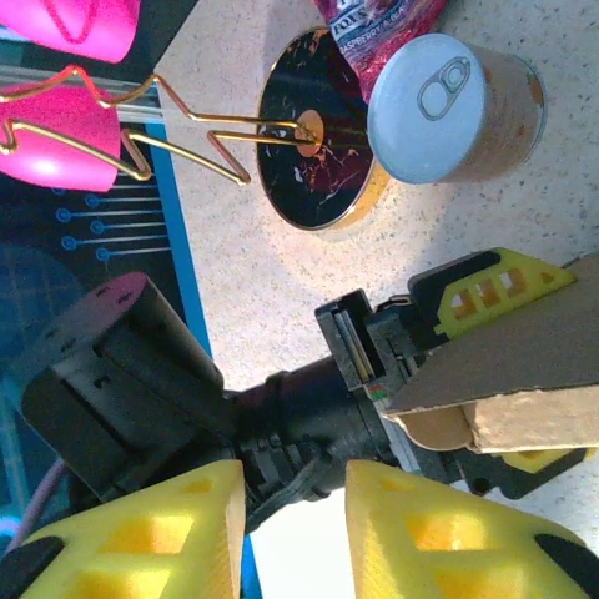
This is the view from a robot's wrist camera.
Work out how far the gripper fingertips are from the small printed can.
[A] 21.8 cm
[B] 34.3 cm
[A] 21.8 cm
